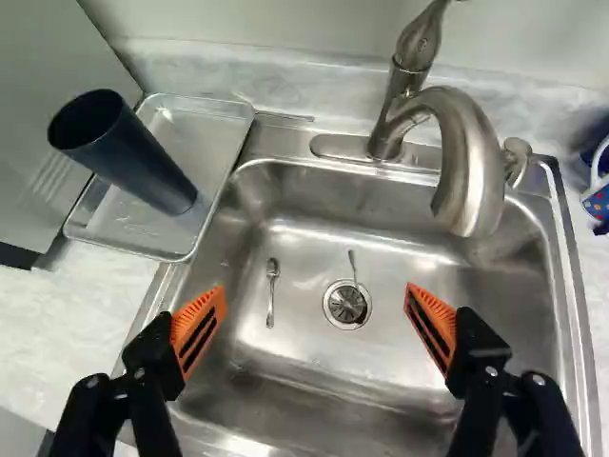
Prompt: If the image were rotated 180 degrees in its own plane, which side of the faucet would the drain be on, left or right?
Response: right

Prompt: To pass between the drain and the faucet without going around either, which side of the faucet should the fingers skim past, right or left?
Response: left

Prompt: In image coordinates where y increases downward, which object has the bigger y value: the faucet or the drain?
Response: the drain

